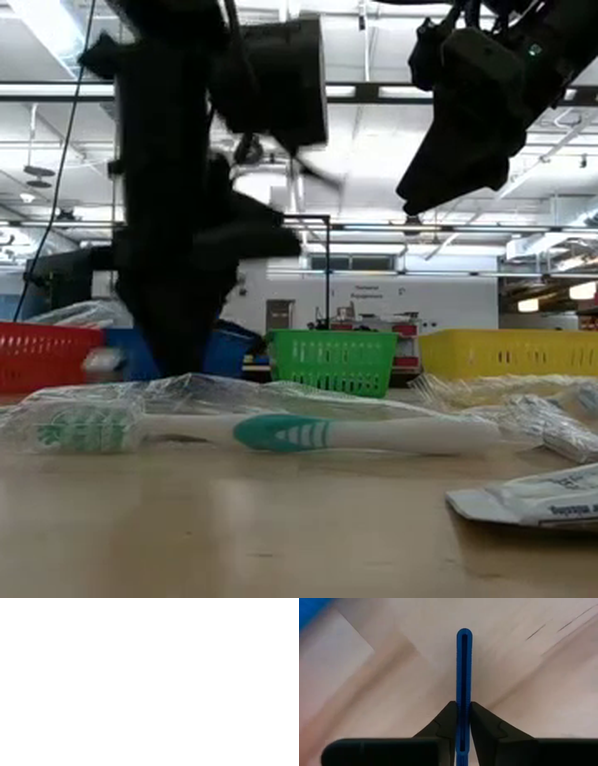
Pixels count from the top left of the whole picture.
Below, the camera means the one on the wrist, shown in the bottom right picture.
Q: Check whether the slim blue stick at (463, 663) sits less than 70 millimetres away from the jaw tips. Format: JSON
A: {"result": true}
